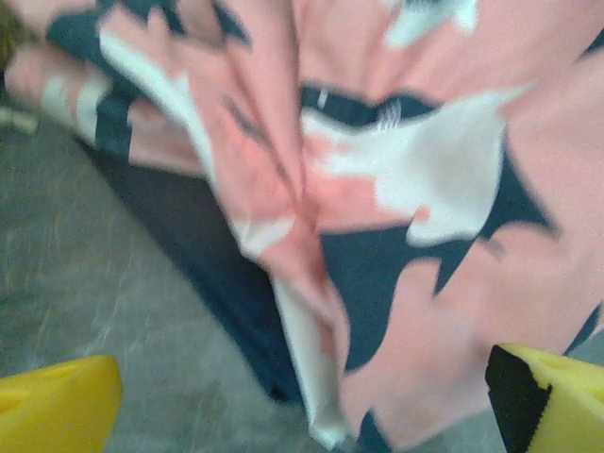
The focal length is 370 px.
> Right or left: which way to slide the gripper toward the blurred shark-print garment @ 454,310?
Right.
